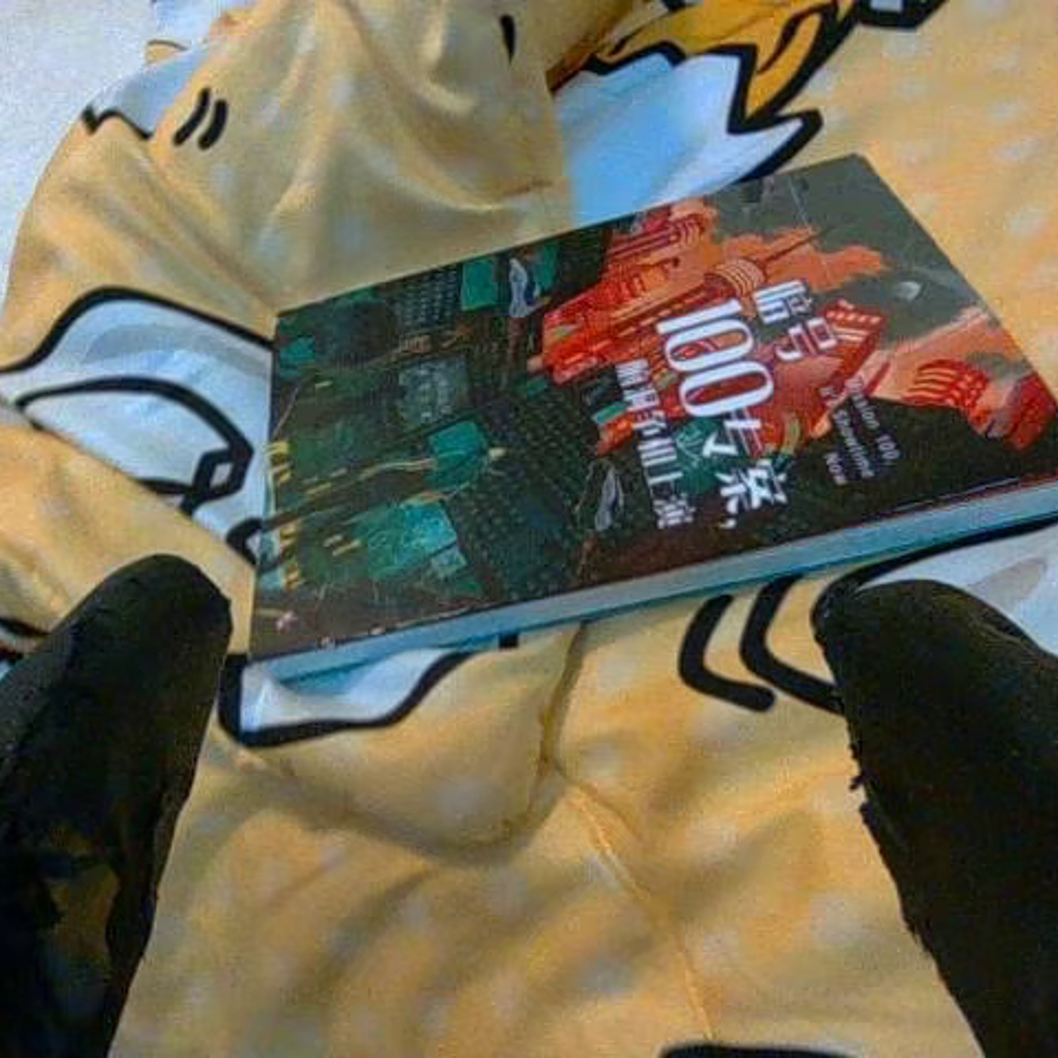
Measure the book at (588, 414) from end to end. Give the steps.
True size: about 19.4 cm
Edge pixels: (271, 484), (1001, 325)
Size in the image = sqrt((1001 - 271)^2 + (484 - 325)^2) = 747 px
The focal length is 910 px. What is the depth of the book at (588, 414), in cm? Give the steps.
Depth = focal length * true size / size in the image = 910 * 19.4 / 747 = 23.6 cm
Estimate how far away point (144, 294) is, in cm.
29.8
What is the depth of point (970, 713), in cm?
7.6
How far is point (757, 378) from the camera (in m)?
0.232
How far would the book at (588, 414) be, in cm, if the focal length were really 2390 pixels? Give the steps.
Depth = focal length * true size / size in the image = 2390 * 19.4 / 747 = 62.1 cm
